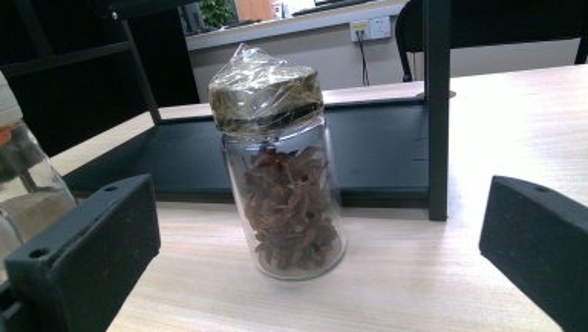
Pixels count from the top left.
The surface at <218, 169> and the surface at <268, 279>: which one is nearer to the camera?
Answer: the surface at <268, 279>
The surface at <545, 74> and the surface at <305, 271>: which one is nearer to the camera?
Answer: the surface at <305, 271>
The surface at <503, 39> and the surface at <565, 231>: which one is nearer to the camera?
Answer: the surface at <565, 231>
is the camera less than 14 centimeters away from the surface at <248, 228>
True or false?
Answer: false
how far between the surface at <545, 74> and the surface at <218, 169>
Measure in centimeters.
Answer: 52.0 centimeters
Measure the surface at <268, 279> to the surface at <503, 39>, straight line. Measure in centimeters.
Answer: 111.3 centimeters
